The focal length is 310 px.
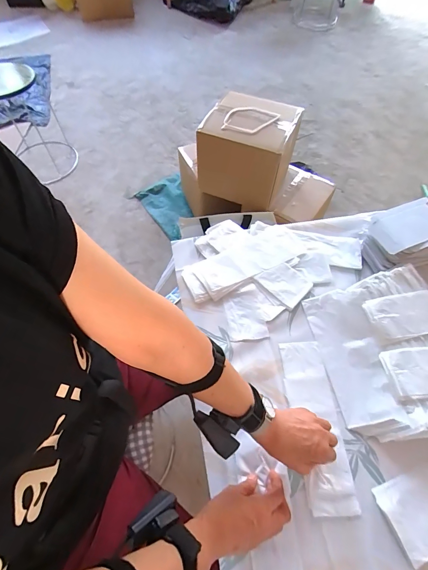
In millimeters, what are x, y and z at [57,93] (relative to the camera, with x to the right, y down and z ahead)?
(-1068, -1305, 2032)

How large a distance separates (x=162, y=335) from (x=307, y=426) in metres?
0.288

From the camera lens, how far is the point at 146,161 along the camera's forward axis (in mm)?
1707

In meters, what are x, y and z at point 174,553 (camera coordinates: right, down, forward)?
(-0.046, 0.306, 0.358)

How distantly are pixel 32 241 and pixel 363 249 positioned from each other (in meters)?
0.712

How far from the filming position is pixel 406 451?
21.24 inches

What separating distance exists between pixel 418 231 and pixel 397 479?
1.537ft

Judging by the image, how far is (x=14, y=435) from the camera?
216mm

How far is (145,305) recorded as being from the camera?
0.321 metres

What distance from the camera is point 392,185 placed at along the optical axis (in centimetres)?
156.9

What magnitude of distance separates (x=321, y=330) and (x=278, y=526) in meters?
0.341

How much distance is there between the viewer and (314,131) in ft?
5.837

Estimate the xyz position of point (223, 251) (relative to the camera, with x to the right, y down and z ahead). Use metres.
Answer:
(0.022, -0.080, 0.717)

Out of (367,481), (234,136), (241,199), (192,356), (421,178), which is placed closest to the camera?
(192,356)

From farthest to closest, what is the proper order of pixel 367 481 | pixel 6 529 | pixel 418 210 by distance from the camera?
pixel 418 210, pixel 367 481, pixel 6 529

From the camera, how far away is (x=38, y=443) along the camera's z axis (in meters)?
0.244

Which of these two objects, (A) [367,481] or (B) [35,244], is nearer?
(B) [35,244]

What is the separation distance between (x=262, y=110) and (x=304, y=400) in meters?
0.881

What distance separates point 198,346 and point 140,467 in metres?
0.367

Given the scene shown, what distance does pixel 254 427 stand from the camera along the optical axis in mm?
431

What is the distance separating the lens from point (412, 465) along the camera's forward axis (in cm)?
53.1

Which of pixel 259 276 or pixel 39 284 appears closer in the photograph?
pixel 39 284
